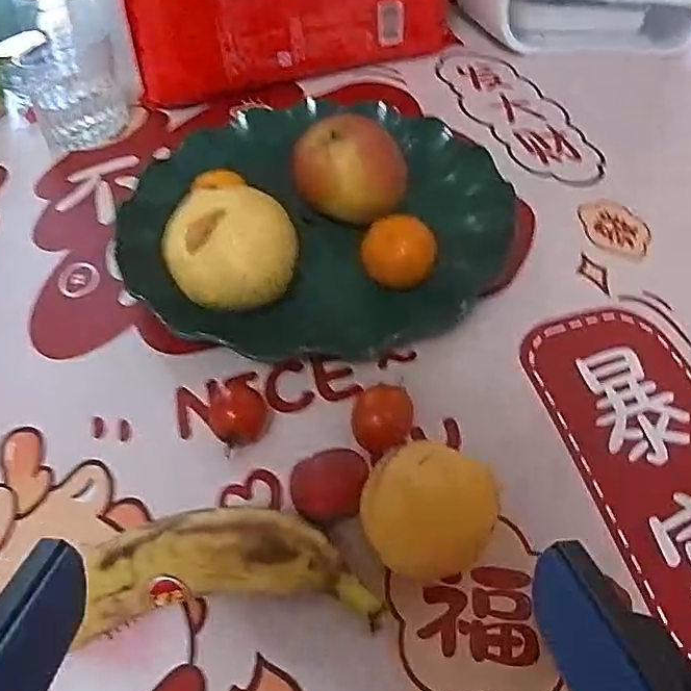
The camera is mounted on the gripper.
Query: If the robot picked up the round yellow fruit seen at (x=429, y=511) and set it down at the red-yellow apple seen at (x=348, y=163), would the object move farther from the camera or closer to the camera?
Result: Farther.
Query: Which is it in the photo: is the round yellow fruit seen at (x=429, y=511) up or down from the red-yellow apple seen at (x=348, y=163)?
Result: Down.
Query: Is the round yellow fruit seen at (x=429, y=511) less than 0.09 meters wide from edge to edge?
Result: Yes.
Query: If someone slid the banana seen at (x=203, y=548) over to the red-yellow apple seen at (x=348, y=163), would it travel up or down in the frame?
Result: Up.
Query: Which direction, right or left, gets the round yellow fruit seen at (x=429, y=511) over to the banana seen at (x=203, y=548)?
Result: Left.
